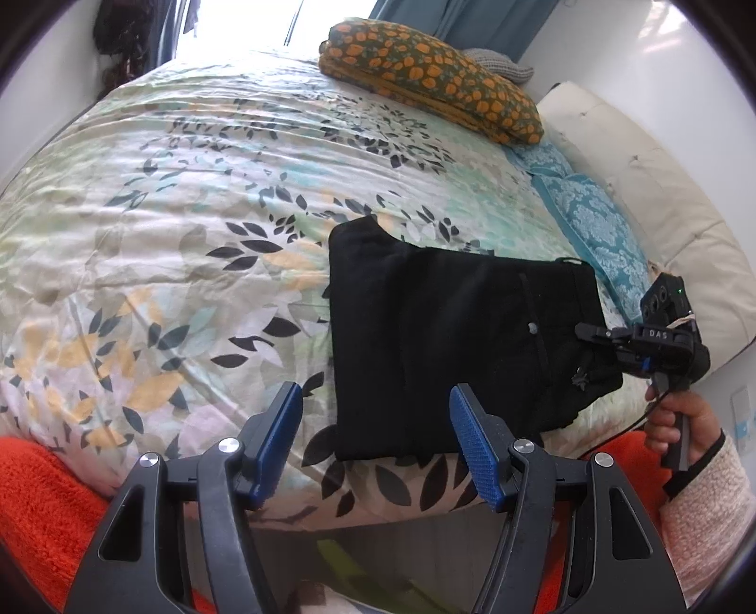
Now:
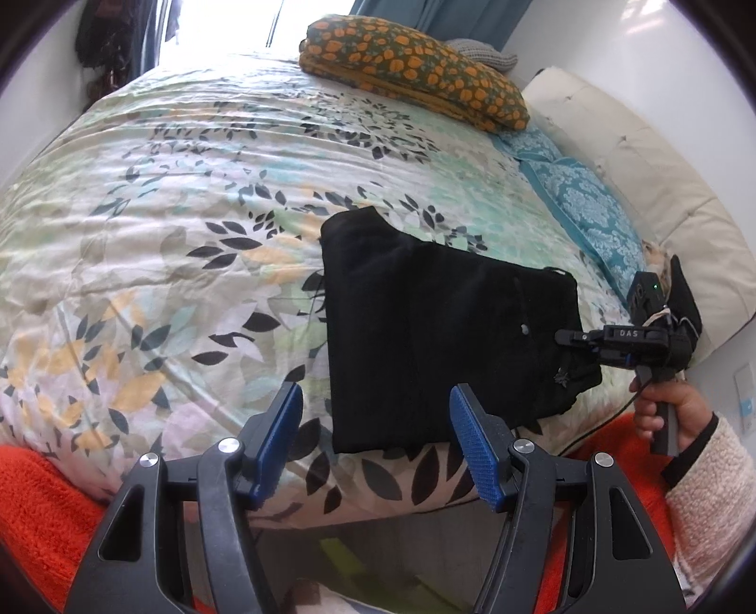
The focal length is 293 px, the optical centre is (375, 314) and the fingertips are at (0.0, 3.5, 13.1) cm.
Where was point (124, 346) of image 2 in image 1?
[141, 344]
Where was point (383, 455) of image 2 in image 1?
[396, 462]
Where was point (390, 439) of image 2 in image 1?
[396, 444]
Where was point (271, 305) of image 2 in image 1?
[292, 311]
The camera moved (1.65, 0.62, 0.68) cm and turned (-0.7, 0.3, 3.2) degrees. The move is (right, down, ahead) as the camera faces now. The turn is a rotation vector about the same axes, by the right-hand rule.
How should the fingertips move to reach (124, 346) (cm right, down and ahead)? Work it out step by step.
Same point in image 1: (141, 344)
Lens distortion: too large to triangulate
Depth by eye ≈ 17.7 cm
Right of the camera ≈ -20.9 cm
Down from the camera ≈ 2.7 cm
From the fingertips = (right, down, depth) - fingertips = (-20.9, 2.7, 17.7) - (0.0, 3.5, 13.1) = (-20.9, -0.8, 4.6) cm
Between the fingers? no
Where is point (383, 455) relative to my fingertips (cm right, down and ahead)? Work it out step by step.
Same point in image 1: (396, 462)
Lens distortion: too large to triangulate
Depth by eye ≈ 22.0 cm
Right of the camera ≈ 0.7 cm
Down from the camera ≈ 11.5 cm
From the fingertips = (right, down, depth) - fingertips = (0.7, 11.5, 22.0) - (0.0, 3.5, 13.1) = (0.7, 8.0, 8.9) cm
Between the fingers? no
